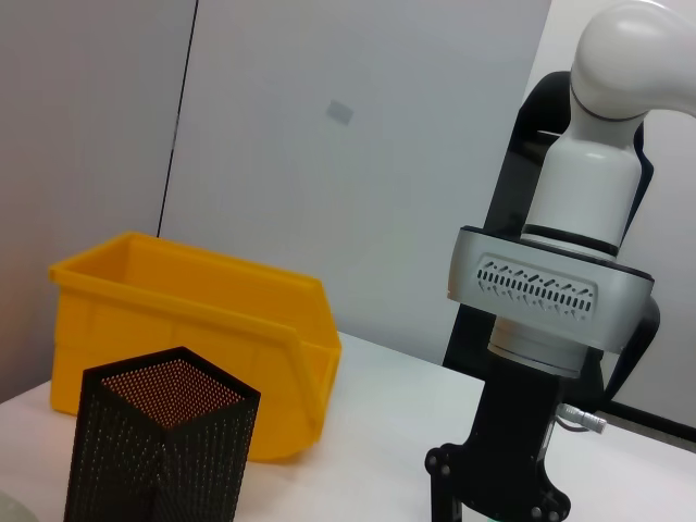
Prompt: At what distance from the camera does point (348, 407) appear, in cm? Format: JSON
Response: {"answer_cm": 63.4}

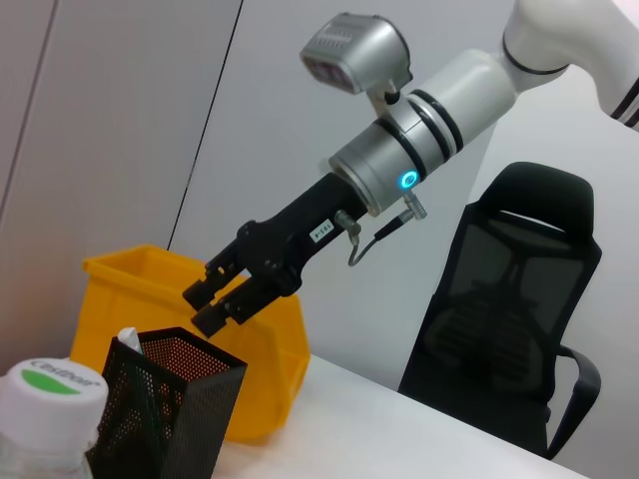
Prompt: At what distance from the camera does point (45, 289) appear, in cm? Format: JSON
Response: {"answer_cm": 62.9}

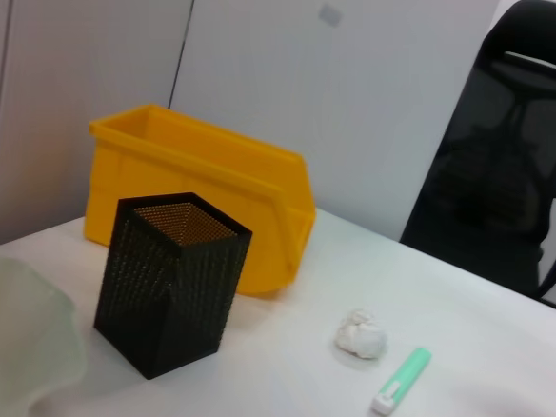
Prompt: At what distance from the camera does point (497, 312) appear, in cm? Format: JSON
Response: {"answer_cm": 69.7}

